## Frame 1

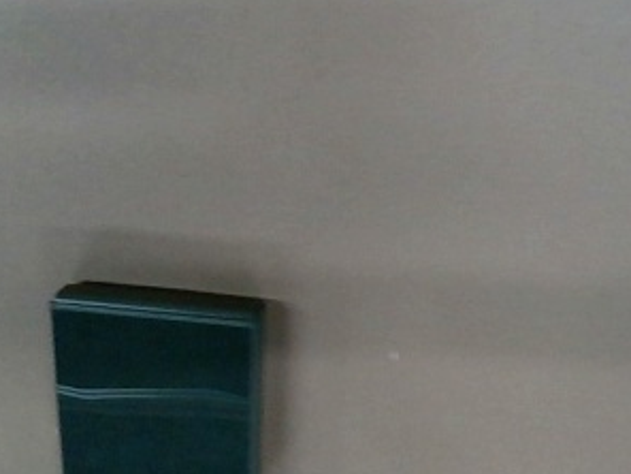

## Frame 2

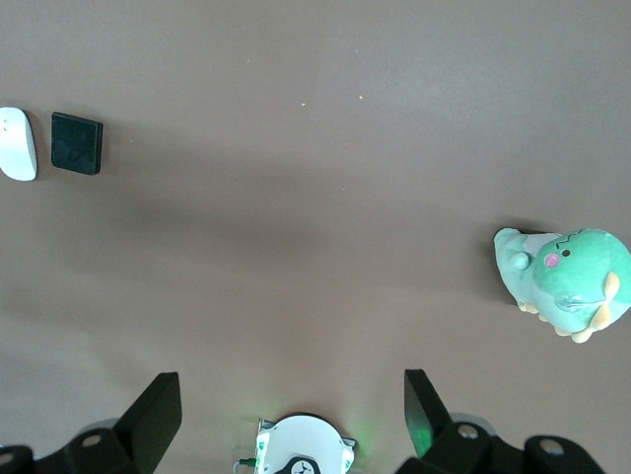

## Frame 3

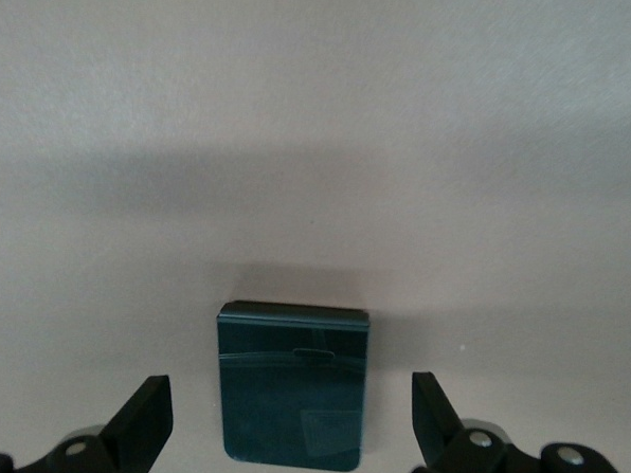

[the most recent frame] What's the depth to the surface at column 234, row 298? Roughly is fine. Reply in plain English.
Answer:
The range from the camera to the surface at column 234, row 298 is 21 cm.
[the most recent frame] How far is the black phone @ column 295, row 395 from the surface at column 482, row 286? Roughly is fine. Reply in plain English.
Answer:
The actual distance between the black phone @ column 295, row 395 and the surface at column 482, row 286 is close to 10 cm.
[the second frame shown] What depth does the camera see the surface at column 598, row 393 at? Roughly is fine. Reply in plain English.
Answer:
The surface at column 598, row 393 lies at roughly 65 cm from the camera.
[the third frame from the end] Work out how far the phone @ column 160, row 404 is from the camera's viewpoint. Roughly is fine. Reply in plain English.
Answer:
The z-distance from the camera to the phone @ column 160, row 404 is 30 cm.
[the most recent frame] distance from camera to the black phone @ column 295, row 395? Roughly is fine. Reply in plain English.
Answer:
The image puts the black phone @ column 295, row 395 at a depth of 20 cm.
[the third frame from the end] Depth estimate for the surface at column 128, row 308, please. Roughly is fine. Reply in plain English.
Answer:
As far as I can tell, the surface at column 128, row 308 is 29 cm from the camera.
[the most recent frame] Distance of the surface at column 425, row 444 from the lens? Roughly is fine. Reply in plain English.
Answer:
The range from the camera to the surface at column 425, row 444 is 13 cm.
